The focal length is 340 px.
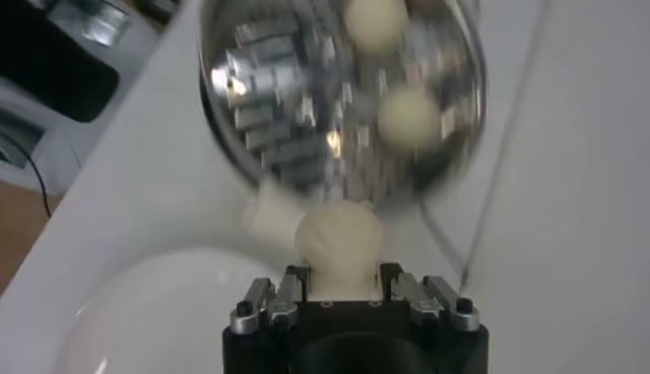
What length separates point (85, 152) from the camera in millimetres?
873

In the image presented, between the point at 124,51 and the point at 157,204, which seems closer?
the point at 157,204

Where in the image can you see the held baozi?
(338, 243)

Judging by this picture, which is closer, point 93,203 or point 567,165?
point 93,203

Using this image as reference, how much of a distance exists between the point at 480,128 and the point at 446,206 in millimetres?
253

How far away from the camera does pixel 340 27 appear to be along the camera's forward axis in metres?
0.397

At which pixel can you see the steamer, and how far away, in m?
(254, 122), 0.351 m

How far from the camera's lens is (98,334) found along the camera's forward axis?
0.395 meters

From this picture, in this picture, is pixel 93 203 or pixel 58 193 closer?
pixel 93 203

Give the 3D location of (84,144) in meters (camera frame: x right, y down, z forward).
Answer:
(-0.637, -0.127, 0.869)

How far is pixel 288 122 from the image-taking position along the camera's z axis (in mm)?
364

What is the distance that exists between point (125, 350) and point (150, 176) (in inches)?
8.68

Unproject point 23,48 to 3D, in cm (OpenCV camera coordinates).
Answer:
(-65.5, -31.2, 71.6)

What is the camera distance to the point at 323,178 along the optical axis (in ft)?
1.214

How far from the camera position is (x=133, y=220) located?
43.6cm

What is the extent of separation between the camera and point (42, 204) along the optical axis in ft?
3.433

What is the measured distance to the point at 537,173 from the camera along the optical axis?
1.896ft

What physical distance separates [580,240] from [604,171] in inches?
4.15

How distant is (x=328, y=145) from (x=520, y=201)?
406 millimetres
